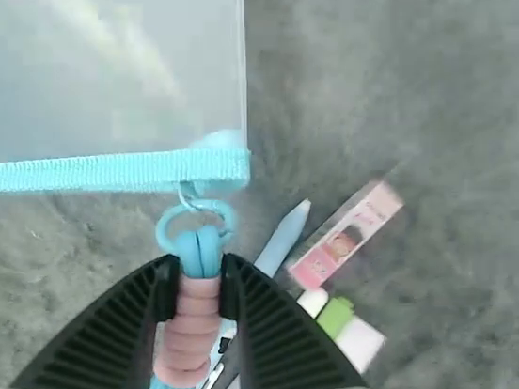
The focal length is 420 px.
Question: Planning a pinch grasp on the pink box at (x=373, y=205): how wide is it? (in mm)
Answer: Roughly 19mm.

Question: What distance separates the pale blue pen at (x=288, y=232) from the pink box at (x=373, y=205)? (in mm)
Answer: Roughly 42mm.

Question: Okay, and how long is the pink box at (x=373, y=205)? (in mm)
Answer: Roughly 63mm.

